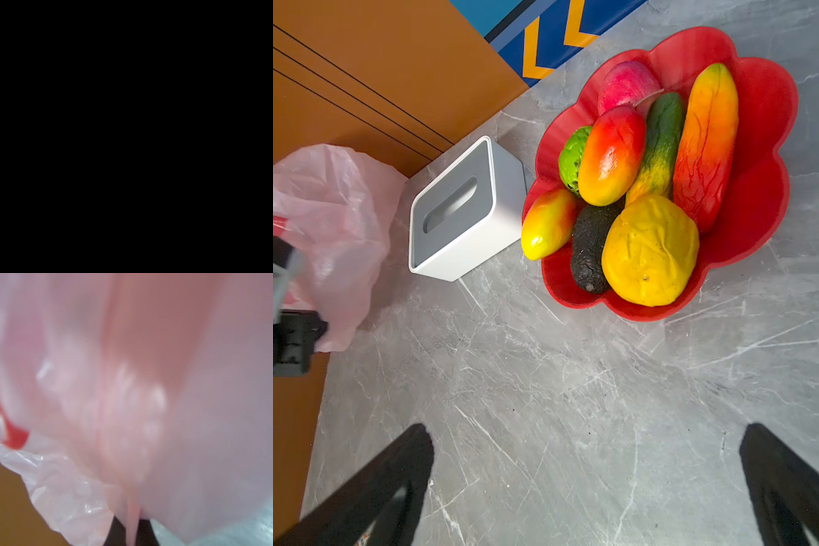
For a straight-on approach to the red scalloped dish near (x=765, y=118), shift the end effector 5 in to the right and 3 in up.
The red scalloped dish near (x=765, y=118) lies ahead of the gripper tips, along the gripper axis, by 8 in.
